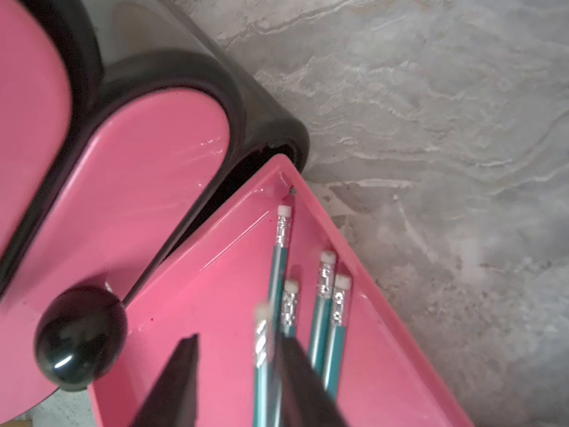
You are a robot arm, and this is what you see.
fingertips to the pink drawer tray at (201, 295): 91 millimetres
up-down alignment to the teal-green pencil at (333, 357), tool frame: down: 38 millimetres
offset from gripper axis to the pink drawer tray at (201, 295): left: 25 millimetres / down: 51 millimetres
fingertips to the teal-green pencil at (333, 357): 61 millimetres
